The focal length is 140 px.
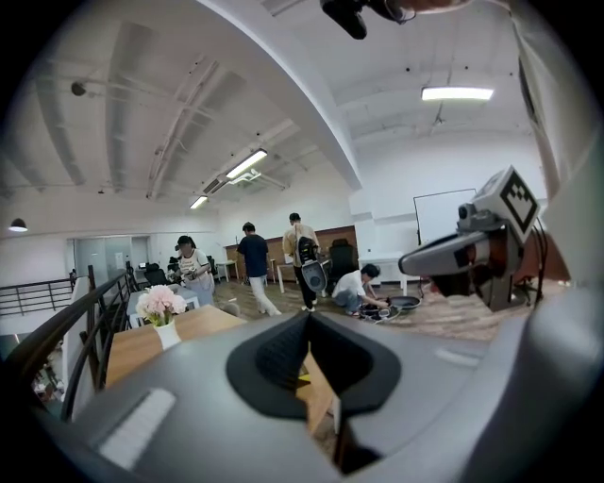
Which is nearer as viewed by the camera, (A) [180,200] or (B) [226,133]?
(B) [226,133]

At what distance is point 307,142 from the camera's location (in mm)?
2646

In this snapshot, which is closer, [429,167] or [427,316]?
[427,316]

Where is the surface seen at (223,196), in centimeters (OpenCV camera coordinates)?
(-278.3, -152.8, 438.0)

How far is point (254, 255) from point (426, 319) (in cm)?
268.0

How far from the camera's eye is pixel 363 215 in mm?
2901

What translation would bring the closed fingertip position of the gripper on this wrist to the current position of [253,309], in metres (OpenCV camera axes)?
(-1.025, 1.317, 2.478)

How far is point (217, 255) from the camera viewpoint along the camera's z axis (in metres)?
5.558

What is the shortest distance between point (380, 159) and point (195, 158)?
4.275m

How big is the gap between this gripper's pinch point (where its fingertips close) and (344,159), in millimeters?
1965

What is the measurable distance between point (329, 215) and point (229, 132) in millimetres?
2825

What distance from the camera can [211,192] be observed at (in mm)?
3413

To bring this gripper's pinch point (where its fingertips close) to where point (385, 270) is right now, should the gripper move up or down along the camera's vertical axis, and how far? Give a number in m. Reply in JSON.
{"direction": "down", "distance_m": 0.585}

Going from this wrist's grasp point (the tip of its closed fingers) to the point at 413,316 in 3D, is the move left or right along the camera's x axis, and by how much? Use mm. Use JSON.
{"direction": "right", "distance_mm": 1514}

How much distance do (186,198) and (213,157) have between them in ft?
9.959

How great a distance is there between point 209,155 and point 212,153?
101 millimetres

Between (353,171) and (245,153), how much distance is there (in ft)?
8.087

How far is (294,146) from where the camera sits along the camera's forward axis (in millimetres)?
2725

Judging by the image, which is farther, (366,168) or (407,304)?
(366,168)

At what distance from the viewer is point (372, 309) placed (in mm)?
1872

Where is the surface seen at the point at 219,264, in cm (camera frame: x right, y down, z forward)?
(-347.4, 95.8, 528.0)

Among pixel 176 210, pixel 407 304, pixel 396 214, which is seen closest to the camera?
pixel 407 304

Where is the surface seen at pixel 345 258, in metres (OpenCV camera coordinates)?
(0.891, 0.384, 2.995)

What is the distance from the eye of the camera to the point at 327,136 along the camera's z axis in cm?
118.6

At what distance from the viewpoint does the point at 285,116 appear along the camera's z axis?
2054 millimetres

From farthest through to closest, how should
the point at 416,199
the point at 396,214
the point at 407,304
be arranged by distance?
the point at 396,214 > the point at 416,199 > the point at 407,304

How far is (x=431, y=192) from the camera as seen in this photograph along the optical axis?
2.244 meters
